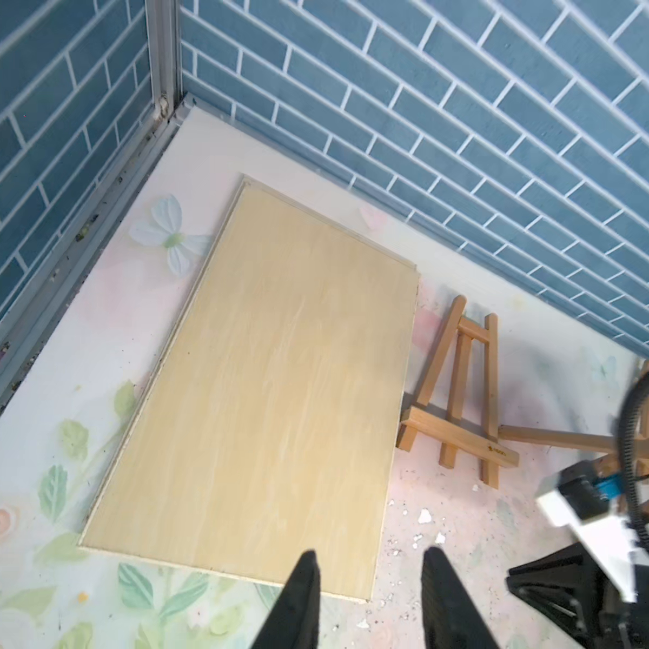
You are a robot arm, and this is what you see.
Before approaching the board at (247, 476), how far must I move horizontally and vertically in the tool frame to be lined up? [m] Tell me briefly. The gripper should go 0.140 m left and 0.221 m down.
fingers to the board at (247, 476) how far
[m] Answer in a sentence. Measured at the fingertips, my distance to the board is 0.359 m.
